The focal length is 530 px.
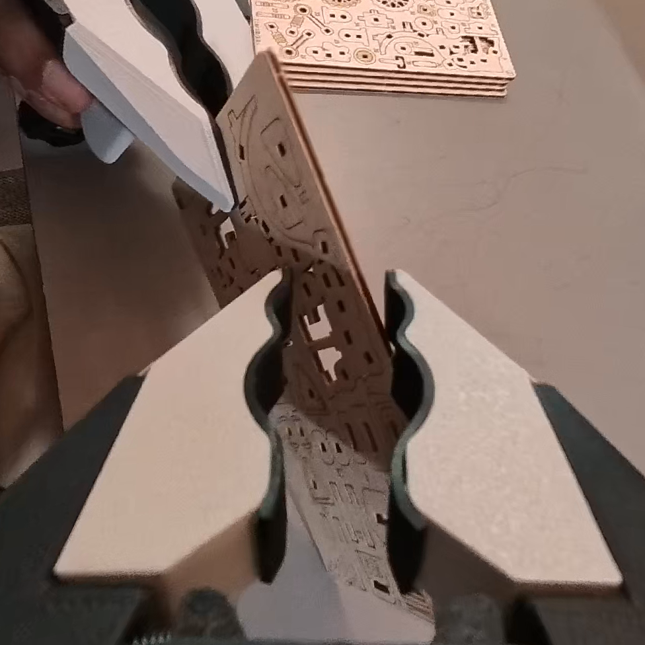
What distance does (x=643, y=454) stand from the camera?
252mm

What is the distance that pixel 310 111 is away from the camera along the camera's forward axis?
0.313 meters

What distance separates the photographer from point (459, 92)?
1.102 ft

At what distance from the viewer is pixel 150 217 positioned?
26.8 centimetres

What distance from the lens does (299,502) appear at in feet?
0.650

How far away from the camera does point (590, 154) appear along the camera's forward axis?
33.4 centimetres

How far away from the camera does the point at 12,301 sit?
0.331 meters

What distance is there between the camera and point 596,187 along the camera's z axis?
0.323 meters

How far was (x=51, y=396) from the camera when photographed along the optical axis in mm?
325
